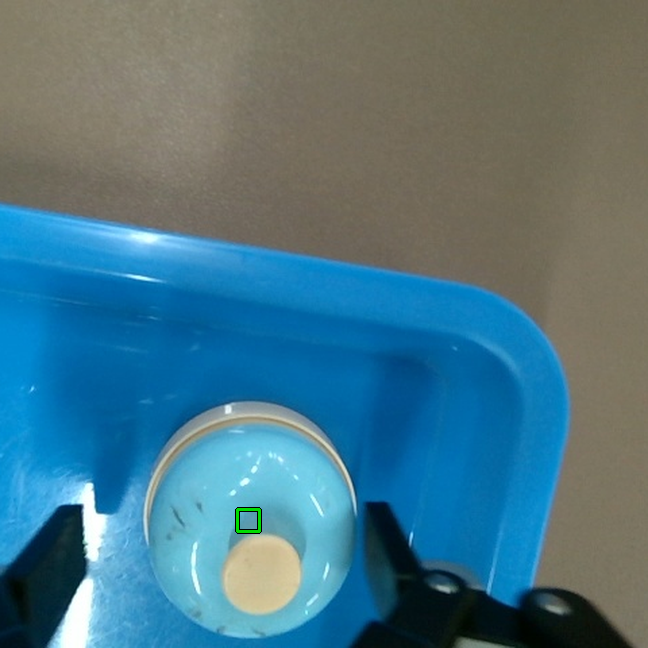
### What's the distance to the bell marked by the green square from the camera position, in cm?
13.2 cm.

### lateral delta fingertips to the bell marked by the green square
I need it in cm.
Right: 0.8 cm.

